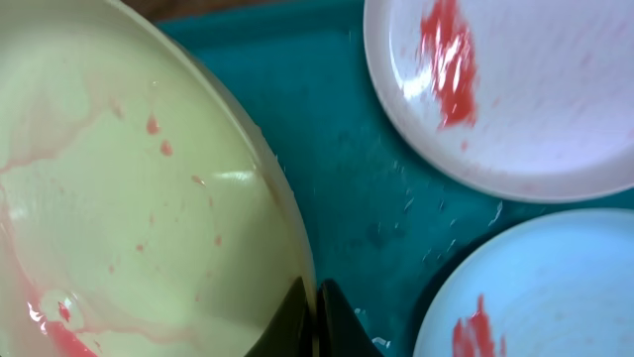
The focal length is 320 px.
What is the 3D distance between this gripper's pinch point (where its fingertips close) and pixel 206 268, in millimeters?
42

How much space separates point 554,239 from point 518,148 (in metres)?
0.05

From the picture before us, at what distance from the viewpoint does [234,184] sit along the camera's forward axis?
0.10 metres

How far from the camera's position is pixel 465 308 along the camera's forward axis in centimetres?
17.6

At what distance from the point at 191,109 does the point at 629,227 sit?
0.700 ft

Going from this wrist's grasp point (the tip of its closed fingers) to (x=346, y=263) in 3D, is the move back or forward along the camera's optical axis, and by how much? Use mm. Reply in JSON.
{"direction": "forward", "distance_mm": 101}

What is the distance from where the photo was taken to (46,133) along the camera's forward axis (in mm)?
123

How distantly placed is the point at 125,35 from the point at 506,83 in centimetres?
18.7

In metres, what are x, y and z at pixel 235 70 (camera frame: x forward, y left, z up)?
(0.216, 0.053, 0.072)

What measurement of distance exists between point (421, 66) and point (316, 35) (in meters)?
0.07

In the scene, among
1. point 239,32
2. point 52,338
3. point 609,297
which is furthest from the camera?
point 239,32

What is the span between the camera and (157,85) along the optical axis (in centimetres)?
10.0

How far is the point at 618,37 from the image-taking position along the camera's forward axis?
0.17 metres

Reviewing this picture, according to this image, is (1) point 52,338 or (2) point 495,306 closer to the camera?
(1) point 52,338

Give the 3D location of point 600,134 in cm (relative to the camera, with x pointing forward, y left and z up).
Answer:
(16.8, -15.1, 2.3)

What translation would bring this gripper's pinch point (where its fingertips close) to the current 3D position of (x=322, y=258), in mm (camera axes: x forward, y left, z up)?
(103, -5, -15)

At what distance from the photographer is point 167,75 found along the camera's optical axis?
9.8 centimetres

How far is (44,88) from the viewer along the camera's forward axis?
113 mm

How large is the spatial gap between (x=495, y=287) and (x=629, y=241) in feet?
0.23

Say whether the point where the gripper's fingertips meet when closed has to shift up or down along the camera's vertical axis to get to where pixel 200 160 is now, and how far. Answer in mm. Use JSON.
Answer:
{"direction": "up", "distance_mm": 40}

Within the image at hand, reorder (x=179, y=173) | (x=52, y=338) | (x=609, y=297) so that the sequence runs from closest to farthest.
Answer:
(x=179, y=173), (x=52, y=338), (x=609, y=297)

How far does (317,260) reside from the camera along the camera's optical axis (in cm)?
19.8

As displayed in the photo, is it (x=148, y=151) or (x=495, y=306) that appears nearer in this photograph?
(x=148, y=151)

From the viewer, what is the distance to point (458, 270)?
0.579 ft

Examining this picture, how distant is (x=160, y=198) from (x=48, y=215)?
0.197 feet

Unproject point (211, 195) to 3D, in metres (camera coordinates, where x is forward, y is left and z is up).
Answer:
(0.106, 0.034, -0.006)

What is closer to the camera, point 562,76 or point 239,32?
point 562,76
